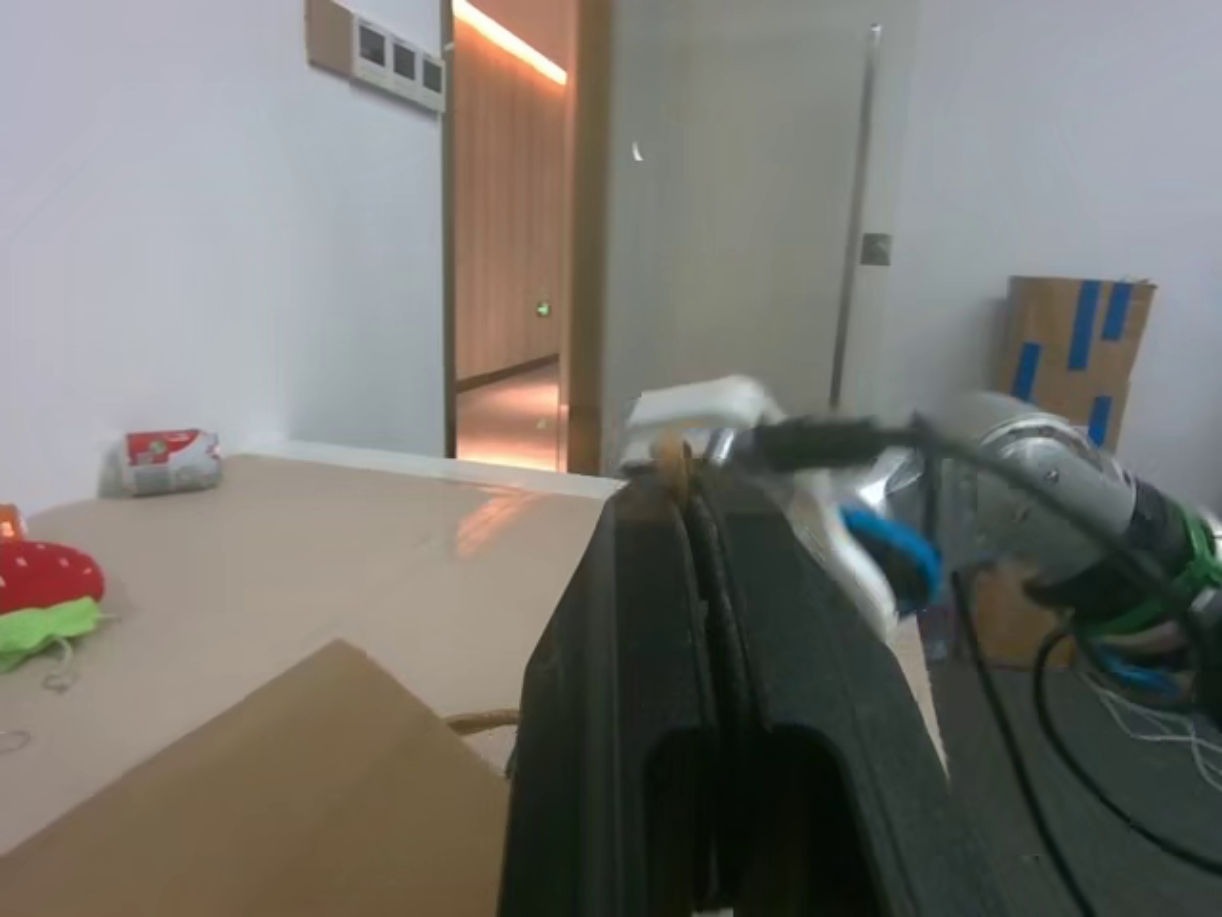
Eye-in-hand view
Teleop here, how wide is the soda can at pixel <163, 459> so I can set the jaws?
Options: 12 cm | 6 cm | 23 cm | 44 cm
6 cm

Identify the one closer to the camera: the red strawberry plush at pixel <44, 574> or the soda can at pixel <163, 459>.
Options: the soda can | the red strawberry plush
the red strawberry plush

